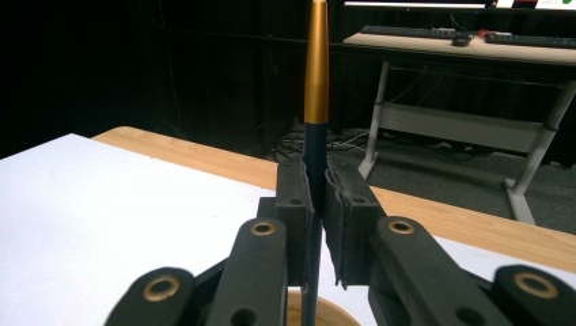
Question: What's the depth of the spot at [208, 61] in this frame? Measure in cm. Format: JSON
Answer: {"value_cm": 145.9}

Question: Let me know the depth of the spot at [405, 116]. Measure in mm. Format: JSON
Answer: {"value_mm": 1600}

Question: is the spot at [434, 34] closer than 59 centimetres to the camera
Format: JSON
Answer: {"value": false}

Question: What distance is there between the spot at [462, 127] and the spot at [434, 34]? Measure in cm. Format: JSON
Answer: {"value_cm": 54.5}

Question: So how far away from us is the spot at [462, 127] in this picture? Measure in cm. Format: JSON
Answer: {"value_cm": 152.6}

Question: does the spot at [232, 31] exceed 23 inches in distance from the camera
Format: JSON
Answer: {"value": true}

